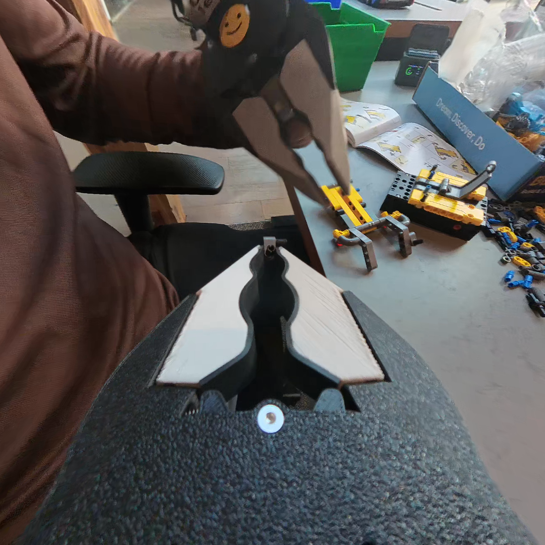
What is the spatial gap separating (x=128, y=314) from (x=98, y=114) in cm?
25.2

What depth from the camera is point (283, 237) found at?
40.5 centimetres

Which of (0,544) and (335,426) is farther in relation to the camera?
(0,544)

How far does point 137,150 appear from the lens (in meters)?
0.741

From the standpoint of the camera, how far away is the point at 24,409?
0.146m

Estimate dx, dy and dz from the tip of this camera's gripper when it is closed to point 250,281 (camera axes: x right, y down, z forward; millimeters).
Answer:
(-9, 18, -50)

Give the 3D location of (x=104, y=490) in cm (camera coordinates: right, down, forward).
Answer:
(-3.0, 3.9, 4.1)

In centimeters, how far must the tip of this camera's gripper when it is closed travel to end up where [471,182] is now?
25.5

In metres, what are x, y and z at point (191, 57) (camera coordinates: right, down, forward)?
(-0.090, -0.237, 0.252)

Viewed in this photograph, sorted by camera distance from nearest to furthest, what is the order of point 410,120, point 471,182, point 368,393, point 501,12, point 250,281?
point 368,393 < point 250,281 < point 471,182 < point 501,12 < point 410,120

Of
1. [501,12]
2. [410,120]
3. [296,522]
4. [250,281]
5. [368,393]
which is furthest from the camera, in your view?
[410,120]

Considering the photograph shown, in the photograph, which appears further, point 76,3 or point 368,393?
point 76,3

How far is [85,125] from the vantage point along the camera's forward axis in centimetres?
28.5

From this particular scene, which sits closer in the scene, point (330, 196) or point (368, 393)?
point (368, 393)

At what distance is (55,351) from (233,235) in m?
0.286

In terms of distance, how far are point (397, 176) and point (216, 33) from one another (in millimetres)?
240

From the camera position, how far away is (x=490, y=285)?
0.231 m

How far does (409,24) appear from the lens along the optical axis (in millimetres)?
580

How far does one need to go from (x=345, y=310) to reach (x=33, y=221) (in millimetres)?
218

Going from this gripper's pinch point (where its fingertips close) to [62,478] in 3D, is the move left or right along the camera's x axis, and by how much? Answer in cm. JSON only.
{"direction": "left", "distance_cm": 4.2}

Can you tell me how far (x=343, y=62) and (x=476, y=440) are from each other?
1.984 ft

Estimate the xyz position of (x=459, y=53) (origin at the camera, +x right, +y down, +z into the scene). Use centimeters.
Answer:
(26.7, -31.4, 32.8)

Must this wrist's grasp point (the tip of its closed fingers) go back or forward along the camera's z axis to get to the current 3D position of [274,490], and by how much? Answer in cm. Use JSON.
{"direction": "back", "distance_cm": 11.1}

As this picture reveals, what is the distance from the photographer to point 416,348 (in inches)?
7.63

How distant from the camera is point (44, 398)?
15.5 cm

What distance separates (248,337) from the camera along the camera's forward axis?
0.076m

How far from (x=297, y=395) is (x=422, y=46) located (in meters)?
0.744
